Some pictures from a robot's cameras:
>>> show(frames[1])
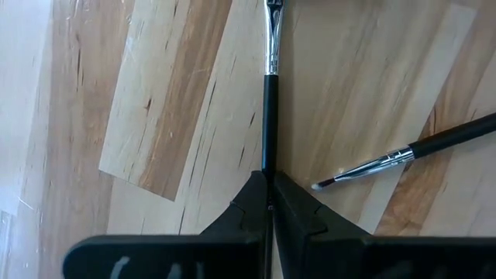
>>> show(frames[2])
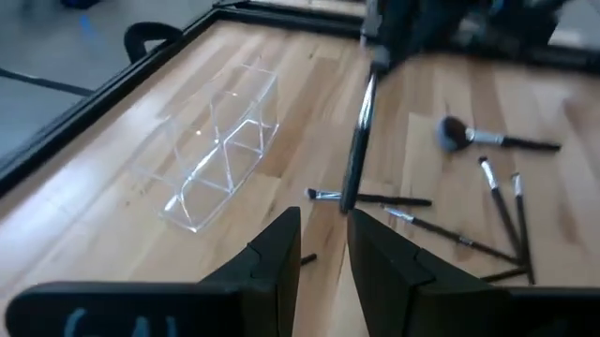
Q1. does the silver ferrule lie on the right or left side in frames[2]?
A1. right

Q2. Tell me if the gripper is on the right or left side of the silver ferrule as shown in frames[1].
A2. left

